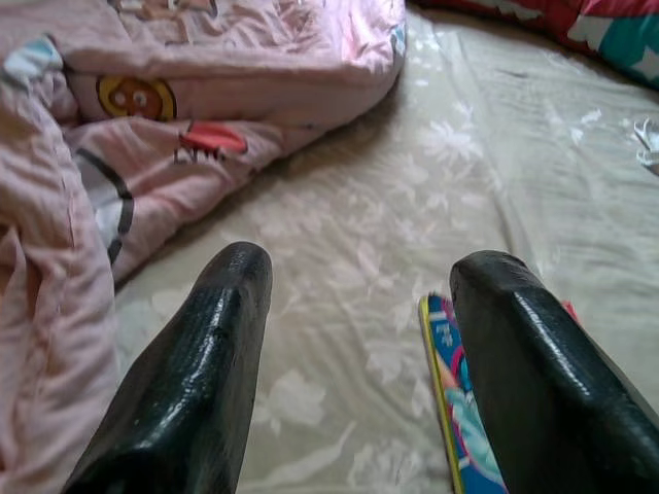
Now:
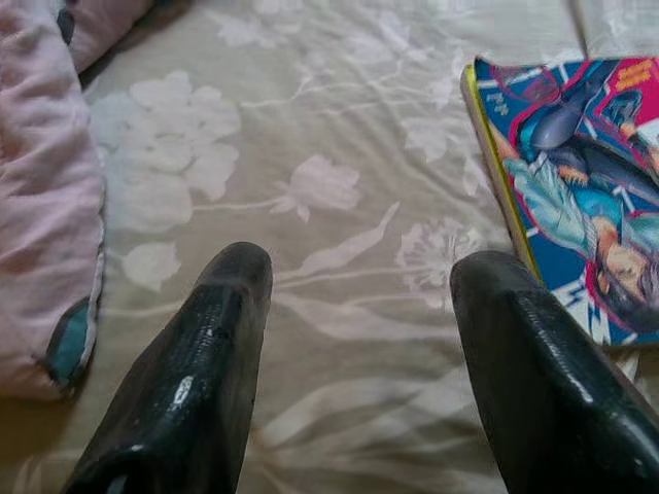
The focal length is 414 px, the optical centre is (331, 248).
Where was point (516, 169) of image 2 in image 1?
[455, 398]
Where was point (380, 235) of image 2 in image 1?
[337, 452]
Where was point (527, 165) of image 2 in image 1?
[464, 394]
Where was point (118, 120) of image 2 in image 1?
[137, 327]
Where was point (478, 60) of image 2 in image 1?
[431, 295]
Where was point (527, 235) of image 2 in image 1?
[459, 464]
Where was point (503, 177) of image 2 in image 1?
[443, 405]
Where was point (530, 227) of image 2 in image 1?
[462, 457]
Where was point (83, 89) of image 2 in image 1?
[114, 296]
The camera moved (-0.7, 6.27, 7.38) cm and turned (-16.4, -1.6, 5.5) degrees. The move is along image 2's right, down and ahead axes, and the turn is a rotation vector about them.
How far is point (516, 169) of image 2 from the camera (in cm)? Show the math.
Match in image 1: (455, 398)
Lens distortion: small
Without the rotation = (455, 398) rotated by (16.4, 1.6, -5.5) degrees = (468, 262)
Shift in y = 262 - 169 = 93 px
Pixels from centre = 262 - 248 = 14 px
Depth = (focal length · move down - pixels from centre · move ahead) / shift = (414 · 6.27 - 14 · 7.38) / 93 = (2595.78 - 103.32) / 93 = 2492.46 / 93 = 26.8 cm
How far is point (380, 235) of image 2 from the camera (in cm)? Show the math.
Match in image 1: (337, 452)
Lens distortion: small
Without the rotation = (337, 452) rotated by (16.4, 1.6, -5.5) degrees = (360, 318)
Shift in y = 318 - 235 = 83 px
Pixels from centre = 318 - 248 = 70 px
Depth = (focal length · move down - pixels from centre · move ahead) / shift = (414 · 6.27 - 70 · 7.38) / 83 = (2595.78 - 516.6) / 83 = 2079.18 / 83 = 25.1 cm
